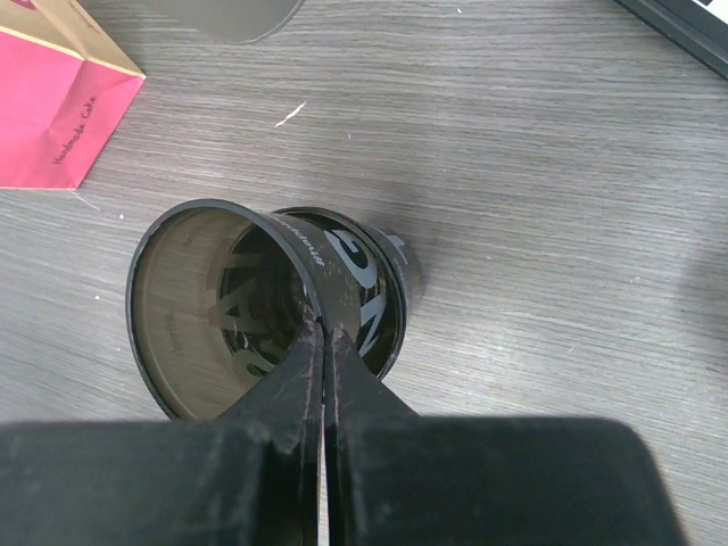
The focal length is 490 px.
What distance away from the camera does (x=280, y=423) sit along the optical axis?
76 millimetres

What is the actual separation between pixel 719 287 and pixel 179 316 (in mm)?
252

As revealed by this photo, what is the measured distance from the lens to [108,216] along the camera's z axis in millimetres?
369

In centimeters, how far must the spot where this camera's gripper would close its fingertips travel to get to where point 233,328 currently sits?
7.1

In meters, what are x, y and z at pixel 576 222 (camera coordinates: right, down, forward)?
(0.110, -0.026, 0.264)

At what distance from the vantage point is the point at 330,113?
0.299 meters

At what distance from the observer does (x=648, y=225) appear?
0.253 m

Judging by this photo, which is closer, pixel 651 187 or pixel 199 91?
pixel 651 187

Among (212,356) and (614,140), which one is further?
(614,140)

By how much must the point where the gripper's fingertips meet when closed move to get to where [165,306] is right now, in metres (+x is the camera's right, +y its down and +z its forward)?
(-0.065, -0.007, 0.036)

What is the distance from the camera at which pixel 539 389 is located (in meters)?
0.282

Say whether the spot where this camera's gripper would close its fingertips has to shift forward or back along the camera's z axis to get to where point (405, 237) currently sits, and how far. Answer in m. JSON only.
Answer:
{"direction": "forward", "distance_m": 0.145}

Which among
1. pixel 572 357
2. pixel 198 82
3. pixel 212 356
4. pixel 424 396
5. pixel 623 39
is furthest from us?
pixel 198 82

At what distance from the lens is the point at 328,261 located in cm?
16.4

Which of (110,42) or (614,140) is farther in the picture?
(110,42)

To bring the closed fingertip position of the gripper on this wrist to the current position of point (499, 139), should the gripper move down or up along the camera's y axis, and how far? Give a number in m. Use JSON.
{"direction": "up", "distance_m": 0.092}

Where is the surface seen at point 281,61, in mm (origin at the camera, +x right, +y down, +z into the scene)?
(-52, -131, 304)

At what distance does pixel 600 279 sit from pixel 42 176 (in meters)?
0.367

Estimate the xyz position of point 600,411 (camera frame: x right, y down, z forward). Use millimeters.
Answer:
(128, 75, 273)

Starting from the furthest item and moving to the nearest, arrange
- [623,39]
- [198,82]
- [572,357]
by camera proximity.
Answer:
1. [198,82]
2. [572,357]
3. [623,39]

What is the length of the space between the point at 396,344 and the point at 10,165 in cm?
28.1

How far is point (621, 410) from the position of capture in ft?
0.884

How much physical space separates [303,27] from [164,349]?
0.704ft

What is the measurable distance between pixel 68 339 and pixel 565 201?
396 millimetres

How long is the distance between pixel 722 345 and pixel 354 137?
0.222 m

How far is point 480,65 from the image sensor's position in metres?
0.268

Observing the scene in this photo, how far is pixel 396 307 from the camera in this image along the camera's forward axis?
0.703ft
